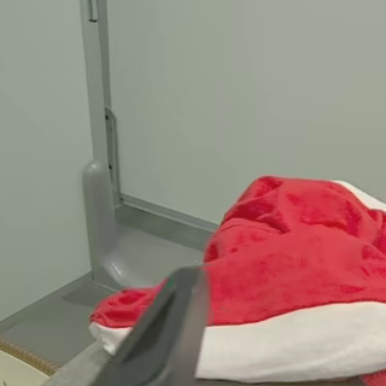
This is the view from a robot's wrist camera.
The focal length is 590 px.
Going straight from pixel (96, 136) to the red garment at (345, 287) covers 24.8 inches.
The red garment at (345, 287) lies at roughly 11.4 inches from the camera.
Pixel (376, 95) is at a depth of 32.9 inches.
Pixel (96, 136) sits 34.4 inches from the camera.
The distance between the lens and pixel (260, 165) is 39.0 inches.
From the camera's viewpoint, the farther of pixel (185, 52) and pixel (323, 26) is pixel (185, 52).
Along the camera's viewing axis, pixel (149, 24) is 40.6 inches out.
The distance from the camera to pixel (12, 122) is 29.6 inches.
